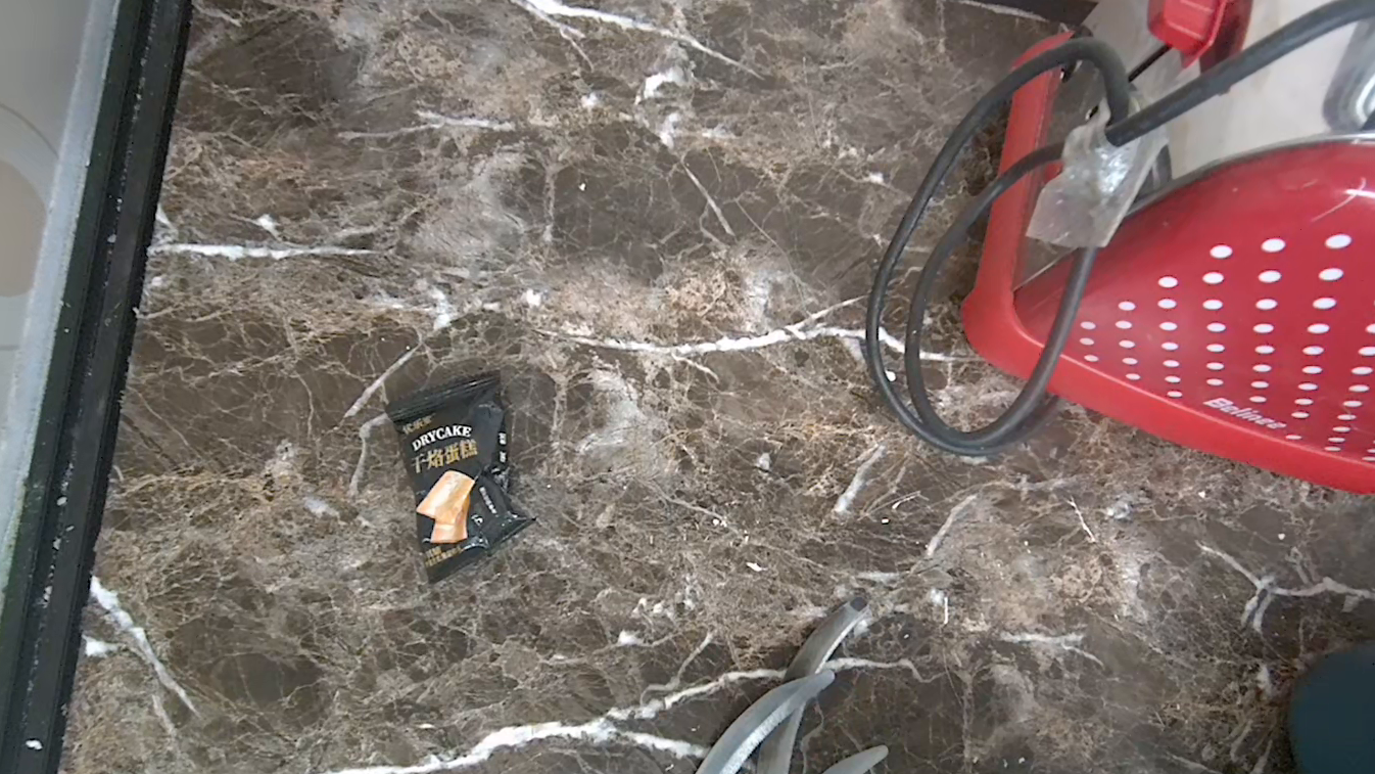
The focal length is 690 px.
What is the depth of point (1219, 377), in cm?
32.0
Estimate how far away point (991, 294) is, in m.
0.348
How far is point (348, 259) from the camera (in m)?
0.331
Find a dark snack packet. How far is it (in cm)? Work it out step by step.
Location: (451, 421)
Opposite edges: (440, 387), (481, 559)
Apparent size = sqrt((481 - 440)**2 + (559 - 387)**2) = 177 px
Actual size ~ 7.6 cm
Distance = focal length * actual size / apparent size = 690 * 7.6 / 177 = 29.6 cm
